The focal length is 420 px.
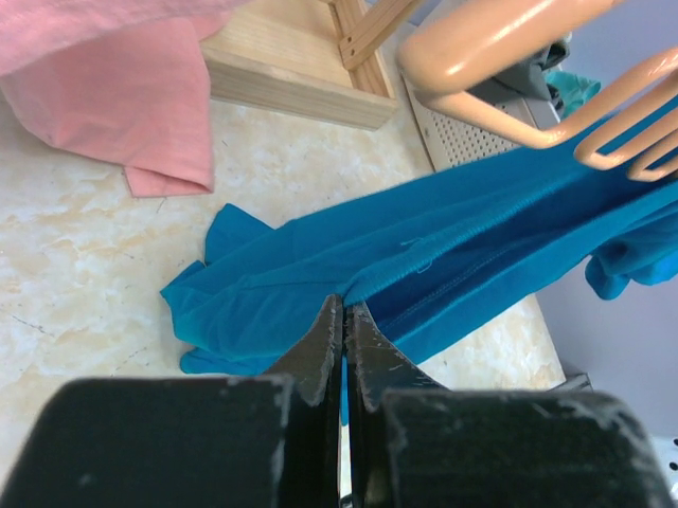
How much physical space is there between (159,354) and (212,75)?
272 mm

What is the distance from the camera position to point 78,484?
0.031 metres

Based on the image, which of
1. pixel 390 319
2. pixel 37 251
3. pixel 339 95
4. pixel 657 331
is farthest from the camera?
pixel 657 331

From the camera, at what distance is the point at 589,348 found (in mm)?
711

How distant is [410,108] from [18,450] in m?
0.641

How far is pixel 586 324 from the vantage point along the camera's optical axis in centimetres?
71.0

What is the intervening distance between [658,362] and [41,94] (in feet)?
2.747

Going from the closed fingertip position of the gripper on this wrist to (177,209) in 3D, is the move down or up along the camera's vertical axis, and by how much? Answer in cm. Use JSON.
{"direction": "up", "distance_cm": 6.1}

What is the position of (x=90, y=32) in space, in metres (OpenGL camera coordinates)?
(-0.111, 0.097, -0.179)

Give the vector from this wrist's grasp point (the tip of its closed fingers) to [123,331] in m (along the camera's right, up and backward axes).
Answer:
(-0.170, -0.040, -0.165)

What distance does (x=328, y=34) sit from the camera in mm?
608

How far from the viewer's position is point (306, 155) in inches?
19.68

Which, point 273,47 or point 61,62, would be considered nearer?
point 61,62

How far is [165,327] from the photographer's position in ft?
1.095

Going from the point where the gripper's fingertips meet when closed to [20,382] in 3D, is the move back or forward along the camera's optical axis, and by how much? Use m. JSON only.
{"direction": "forward", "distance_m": 0.119}

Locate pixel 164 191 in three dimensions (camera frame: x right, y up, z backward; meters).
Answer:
(-0.161, 0.057, -0.370)

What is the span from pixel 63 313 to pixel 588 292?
74.3 cm

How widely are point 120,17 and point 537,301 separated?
0.769 metres

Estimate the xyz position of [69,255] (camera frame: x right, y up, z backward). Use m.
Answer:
(-0.208, -0.001, -0.311)

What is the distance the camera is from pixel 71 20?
0.563 feet

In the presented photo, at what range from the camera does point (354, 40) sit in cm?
58.2

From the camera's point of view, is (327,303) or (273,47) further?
(273,47)

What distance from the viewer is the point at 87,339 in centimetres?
29.9

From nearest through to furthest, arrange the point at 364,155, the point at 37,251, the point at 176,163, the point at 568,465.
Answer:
the point at 568,465 < the point at 37,251 < the point at 176,163 < the point at 364,155

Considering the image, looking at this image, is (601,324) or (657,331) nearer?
(657,331)

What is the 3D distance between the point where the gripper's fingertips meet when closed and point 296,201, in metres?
0.329

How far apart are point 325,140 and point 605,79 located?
50.7 centimetres
